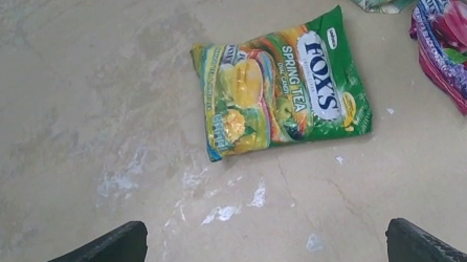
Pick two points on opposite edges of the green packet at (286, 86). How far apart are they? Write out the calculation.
Actual size ≈ 15.3 cm
Endpoints: (205, 109), (355, 68)
Size in pixels = √((355 − 205)² + (109 − 68)²) = 156 px
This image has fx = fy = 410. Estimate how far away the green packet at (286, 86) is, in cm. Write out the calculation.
Distance = focal length × actual size / size in pixels = 410 × 15.3 / 156 = 40.2 cm
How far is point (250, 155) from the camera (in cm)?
41.4
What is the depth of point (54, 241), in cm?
41.5
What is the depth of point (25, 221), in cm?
42.4
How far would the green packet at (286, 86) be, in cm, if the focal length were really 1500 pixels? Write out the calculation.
Distance = focal length × actual size / size in pixels = 1500 × 15.3 / 156 = 147.1 cm
